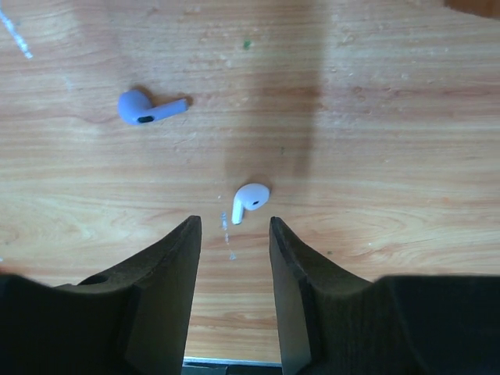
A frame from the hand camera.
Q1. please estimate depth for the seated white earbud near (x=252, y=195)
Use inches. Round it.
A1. Approximately 7 in.

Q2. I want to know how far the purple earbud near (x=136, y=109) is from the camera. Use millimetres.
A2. 142 mm, roughly.

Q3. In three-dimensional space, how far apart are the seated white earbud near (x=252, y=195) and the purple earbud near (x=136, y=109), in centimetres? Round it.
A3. Just about 7 cm.

